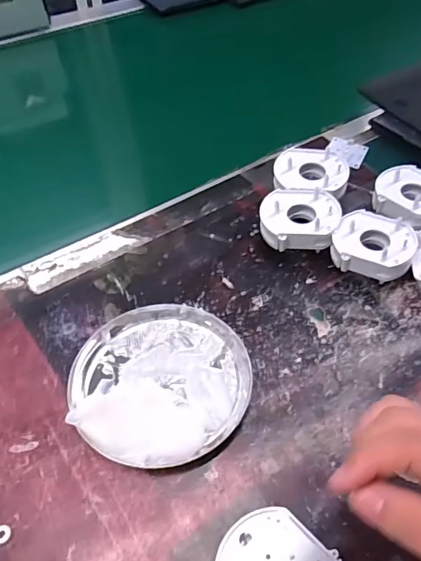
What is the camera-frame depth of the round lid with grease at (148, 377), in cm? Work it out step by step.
Opposite edges: (66, 386), (252, 386)
Actual span across the view ≈ 13.6 cm
Span in pixels = 252 - 66 = 186 px
Focal length ≈ 460 px
Depth = focal length · actual span / span in pixels = 460 · 13.6 / 186 = 33.6 cm
